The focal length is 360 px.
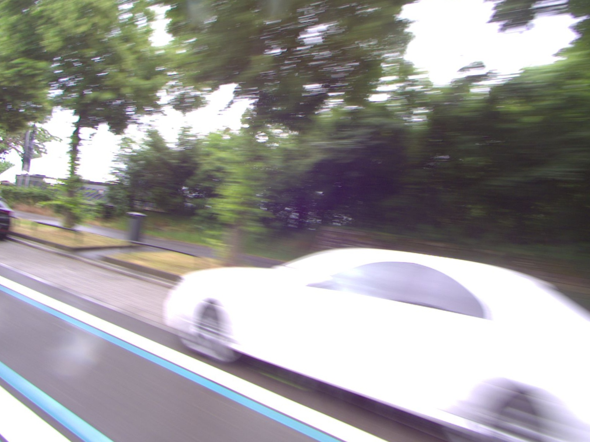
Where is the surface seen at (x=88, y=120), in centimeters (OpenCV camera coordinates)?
(-780, -367, 1373)

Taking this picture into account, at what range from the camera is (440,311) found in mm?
4370

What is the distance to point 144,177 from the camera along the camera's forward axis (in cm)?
1872

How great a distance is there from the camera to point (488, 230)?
1169cm

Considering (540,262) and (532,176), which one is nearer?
(540,262)

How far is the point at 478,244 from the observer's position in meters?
10.9

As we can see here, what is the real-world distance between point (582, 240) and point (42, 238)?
53.3 ft

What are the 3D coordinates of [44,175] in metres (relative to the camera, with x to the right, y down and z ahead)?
(-20.11, -3.48, 29.05)

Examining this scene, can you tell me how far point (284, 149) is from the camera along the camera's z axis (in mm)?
15250

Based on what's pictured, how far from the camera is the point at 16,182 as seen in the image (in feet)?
89.0

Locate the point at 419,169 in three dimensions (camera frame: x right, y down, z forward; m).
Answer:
(4.55, -1.82, 13.49)

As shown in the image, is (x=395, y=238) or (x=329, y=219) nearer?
(x=395, y=238)

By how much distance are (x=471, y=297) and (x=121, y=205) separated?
20.5 meters

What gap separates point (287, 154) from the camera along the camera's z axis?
15523mm

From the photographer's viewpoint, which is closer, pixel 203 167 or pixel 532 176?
pixel 532 176

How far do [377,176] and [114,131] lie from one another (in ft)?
33.4

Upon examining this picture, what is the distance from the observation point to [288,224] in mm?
16464

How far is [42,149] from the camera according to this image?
4735 cm

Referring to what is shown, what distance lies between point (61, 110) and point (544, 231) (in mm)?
16042

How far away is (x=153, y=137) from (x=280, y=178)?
22.9ft

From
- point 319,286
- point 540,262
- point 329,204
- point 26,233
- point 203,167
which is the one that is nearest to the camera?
point 319,286

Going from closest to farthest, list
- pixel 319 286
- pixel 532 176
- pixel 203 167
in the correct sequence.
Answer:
pixel 319 286 → pixel 532 176 → pixel 203 167

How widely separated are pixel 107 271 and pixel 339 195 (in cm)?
995
